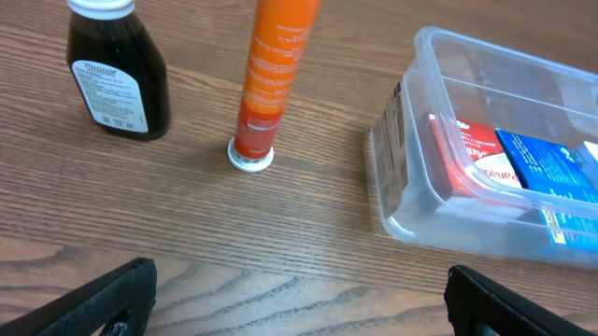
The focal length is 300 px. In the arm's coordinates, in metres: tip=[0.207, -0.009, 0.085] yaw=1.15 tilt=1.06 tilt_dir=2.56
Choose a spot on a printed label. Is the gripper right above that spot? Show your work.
Printed label: at (108, 87)
Going straight down, the gripper lands at: (250, 316)
Gap right in the image ≈ -0.099 m
Gap up in the image ≈ 0.107 m
Image right, in the arm's axes = (cos(yaw), sin(yaw)) = (cos(1.15), sin(1.15)) = (0.408, 0.913)
Image up, in the arm's axes = (-sin(yaw), cos(yaw)) = (-0.913, 0.408)
Move = gap right × image right + gap up × image up = -0.099 × (0.408, 0.913) + 0.107 × (-0.913, 0.408) = (-0.138, -0.047) m
Goal = tip + move = (0.207, -0.009) + (-0.138, -0.047) = (0.069, -0.056) m
Length of the move = √((-0.138)² + (-0.047)²) = 0.146 m
Lined up (within 0.02 m)? 0.146 ≥ 0.02, so no
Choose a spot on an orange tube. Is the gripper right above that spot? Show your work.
Orange tube: at (285, 17)
Going straight down, the gripper lands at: (250, 316)
Gap right in the image ≈ -0.014 m (as if seen from straight overhead; perspective puts the point's pixel right of the landing spot)
Gap up in the image ≈ 0.099 m
Image right, in the arm's axes = (cos(yaw), sin(yaw)) = (cos(1.15), sin(1.15)) = (0.408, 0.913)
Image up, in the arm's axes = (-sin(yaw), cos(yaw)) = (-0.913, 0.408)
Move = gap right × image right + gap up × image up = -0.014 × (0.408, 0.913) + 0.099 × (-0.913, 0.408) = (-0.096, 0.028) m
Goal = tip + move = (0.207, -0.009) + (-0.096, 0.028) = (0.111, 0.019) m
Length of the move = √((-0.096)² + 0.028²) = 0.100 m
Lined up (within 0.02 m)? 0.100 ≥ 0.02, so no
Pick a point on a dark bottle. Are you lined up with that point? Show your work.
Dark bottle: at (115, 61)
Going straight down, the gripper lands at: (250, 316)
Gap right in the image ≈ -0.092 m
Gap up in the image ≈ 0.108 m
Image right, in the arm's axes = (cos(yaw), sin(yaw)) = (cos(1.15), sin(1.15)) = (0.408, 0.913)
Image up, in the arm's axes = (-sin(yaw), cos(yaw)) = (-0.913, 0.408)
Move = gap right × image right + gap up × image up = -0.092 × (0.408, 0.913) + 0.108 × (-0.913, 0.408) = (-0.136, -0.040) m
Goal = tip + move = (0.207, -0.009) + (-0.136, -0.040) = (0.071, -0.049) m
Length of the move = √((-0.136)² + (-0.040)²) = 0.142 m
Lined up (within 0.02 m)? 0.142 ≥ 0.02, so no
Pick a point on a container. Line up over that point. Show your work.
Container: at (476, 82)
Going straight down, the gripper lands at: (250, 316)
Gap right in the image ≈ 0.153 m
Gap up in the image ≈ 0.166 m
Image right, in the arm's axes = (cos(yaw), sin(yaw)) = (cos(1.15), sin(1.15)) = (0.408, 0.913)
Image up, in the arm's axes = (-sin(yaw), cos(yaw)) = (-0.913, 0.408)
Move = gap right × image right + gap up × image up = 0.153 × (0.408, 0.913) + 0.166 × (-0.913, 0.408) = (-0.089, 0.207) m
Goal = tip + move = (0.207, -0.009) + (-0.089, 0.207) = (0.118, 0.198) m
Length of the move = √((-0.089)² + 0.207²) = 0.225 m
Lined up before moving (within 0.02 m)? 0.225 ≥ 0.02, so no
